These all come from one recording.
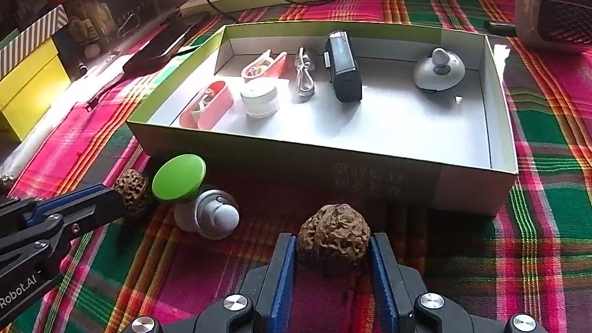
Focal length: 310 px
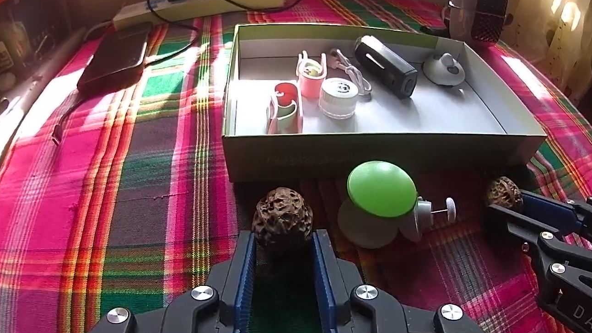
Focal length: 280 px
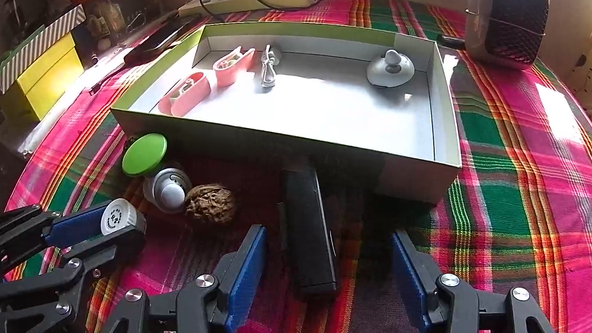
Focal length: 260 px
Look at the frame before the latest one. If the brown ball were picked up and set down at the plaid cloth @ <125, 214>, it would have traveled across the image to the left.
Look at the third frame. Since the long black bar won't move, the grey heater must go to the left in the image to meet it.
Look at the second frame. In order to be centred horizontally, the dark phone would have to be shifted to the right.
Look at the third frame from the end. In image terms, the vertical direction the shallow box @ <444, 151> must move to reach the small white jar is up.
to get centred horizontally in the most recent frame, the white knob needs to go left.
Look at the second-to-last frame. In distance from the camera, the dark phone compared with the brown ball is farther.
